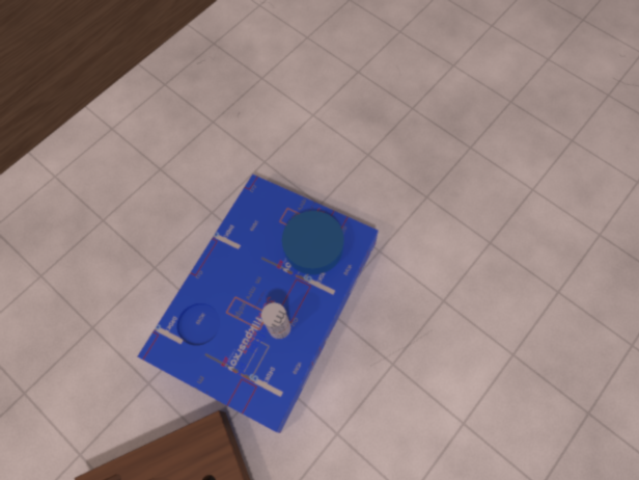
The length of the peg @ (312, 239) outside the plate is 0.5 in.
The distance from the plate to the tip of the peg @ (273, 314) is 1.2 in.
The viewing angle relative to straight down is 23°.
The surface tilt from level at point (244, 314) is 0°.
